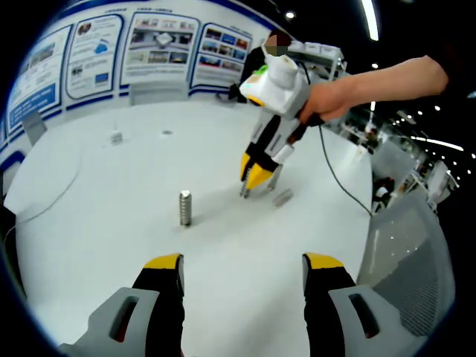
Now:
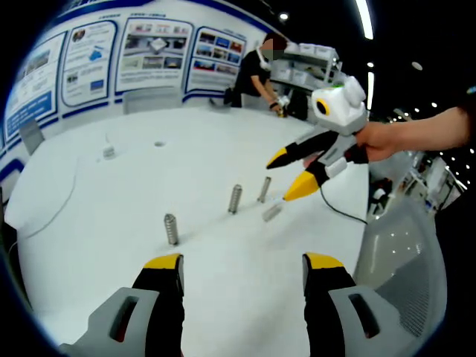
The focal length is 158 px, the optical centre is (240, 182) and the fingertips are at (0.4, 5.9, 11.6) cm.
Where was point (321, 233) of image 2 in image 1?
[330, 221]
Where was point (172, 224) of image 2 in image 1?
[187, 202]
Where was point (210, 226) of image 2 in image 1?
[221, 210]
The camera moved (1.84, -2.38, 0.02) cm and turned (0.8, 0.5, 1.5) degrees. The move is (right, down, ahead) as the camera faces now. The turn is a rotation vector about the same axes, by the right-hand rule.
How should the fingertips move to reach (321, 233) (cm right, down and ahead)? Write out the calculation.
In image 1: (330, 221)
Lens distortion: too large to triangulate
Depth by eye ≈ 27.5 cm
Right of the camera ≈ 16.2 cm
Down from the camera ≈ 10.2 cm
Offset = (right, down, depth) - fingertips = (16.2, 10.2, 27.5) - (0.4, 5.9, 11.6) = (15.8, 4.3, 15.9) cm
Between the fingers? no
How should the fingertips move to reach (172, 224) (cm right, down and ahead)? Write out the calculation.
In image 1: (187, 202)
Lens distortion: too large to triangulate
Depth by eye ≈ 17.5 cm
Right of the camera ≈ -8.3 cm
Down from the camera ≈ 5.2 cm
Offset = (right, down, depth) - fingertips = (-8.3, 5.2, 17.5) - (0.4, 5.9, 11.6) = (-8.7, -0.7, 5.9) cm
Between the fingers? no
